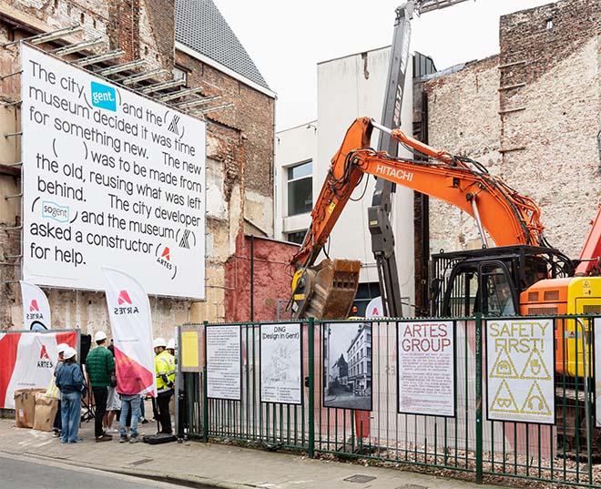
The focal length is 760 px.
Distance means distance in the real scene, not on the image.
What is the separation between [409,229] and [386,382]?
2168cm

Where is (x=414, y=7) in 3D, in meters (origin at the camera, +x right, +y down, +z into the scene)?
(3.22, -6.66, 21.27)

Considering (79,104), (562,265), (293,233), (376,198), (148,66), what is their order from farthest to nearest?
(293,233) > (148,66) > (79,104) > (376,198) > (562,265)

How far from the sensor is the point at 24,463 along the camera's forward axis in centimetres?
1122

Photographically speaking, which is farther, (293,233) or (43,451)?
(293,233)

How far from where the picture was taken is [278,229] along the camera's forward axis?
40094mm

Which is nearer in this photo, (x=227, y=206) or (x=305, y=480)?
(x=305, y=480)

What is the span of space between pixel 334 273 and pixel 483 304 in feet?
13.4

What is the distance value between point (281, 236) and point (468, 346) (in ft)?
102

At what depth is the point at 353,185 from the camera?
1614 centimetres

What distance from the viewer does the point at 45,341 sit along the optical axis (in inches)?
595

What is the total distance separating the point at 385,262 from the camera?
50.0 feet

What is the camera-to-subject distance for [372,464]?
10.1 metres

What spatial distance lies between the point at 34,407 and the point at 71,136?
7.55 metres

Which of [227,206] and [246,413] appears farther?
[227,206]

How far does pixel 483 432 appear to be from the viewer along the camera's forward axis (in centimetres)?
922

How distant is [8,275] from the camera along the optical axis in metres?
18.5

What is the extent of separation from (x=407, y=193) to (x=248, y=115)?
32.4ft

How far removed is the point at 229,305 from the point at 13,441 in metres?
13.2

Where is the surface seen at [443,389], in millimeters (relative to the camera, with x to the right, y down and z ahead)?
(1771, 1800, 9391)

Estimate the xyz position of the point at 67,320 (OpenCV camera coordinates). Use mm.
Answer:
(-6019, 1955, 19547)

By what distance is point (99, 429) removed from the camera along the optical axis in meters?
13.0

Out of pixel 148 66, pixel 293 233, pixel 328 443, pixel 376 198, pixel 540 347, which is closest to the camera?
pixel 540 347
